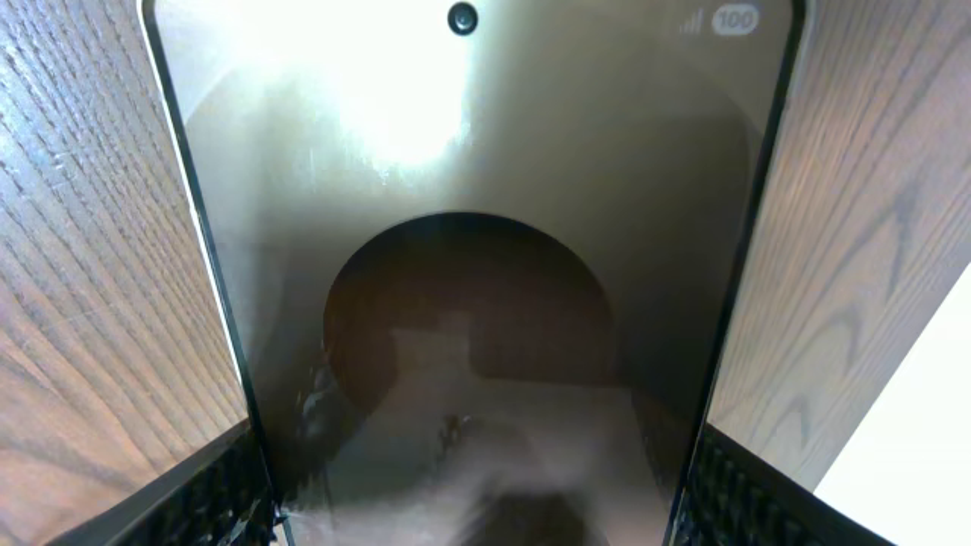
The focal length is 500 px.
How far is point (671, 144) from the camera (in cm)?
6.9
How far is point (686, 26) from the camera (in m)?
0.06
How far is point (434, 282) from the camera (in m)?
0.08
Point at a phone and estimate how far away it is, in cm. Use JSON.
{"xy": [477, 166], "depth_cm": 7.0}
